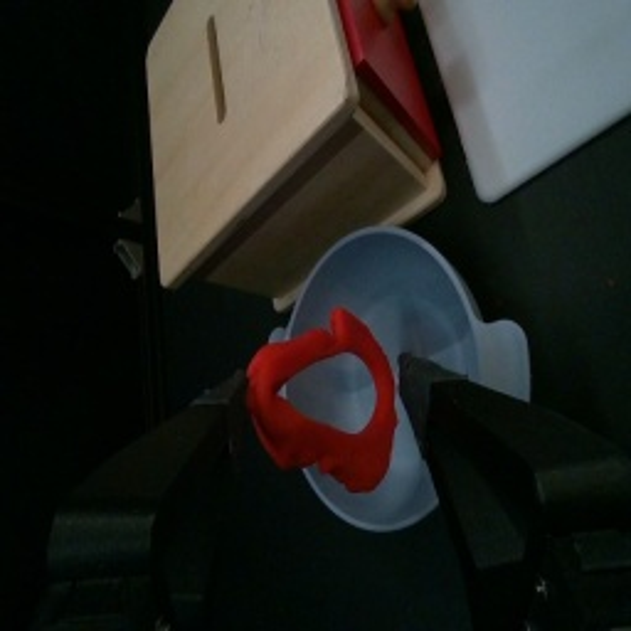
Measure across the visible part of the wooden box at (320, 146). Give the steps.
Actual size ~ 16.5 cm
Endpoints: (152, 157), (418, 141)
Size in the image = sqrt((418 - 152)**2 + (157 - 141)**2) = 266 px
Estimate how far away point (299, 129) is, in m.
0.166
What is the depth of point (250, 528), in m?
0.311
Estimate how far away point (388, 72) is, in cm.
18.2
